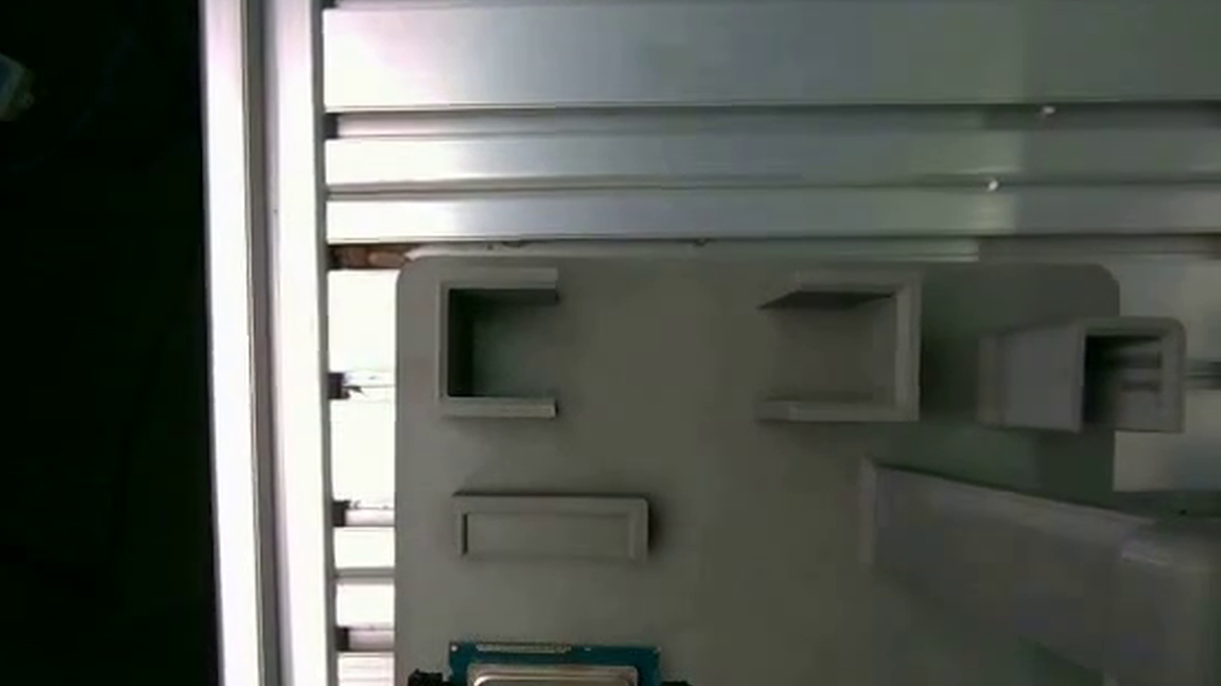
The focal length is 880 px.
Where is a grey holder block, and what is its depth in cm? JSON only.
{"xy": [1096, 371], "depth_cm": 24.4}
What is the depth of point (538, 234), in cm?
26.8
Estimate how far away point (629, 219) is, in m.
0.268
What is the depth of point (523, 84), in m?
0.266
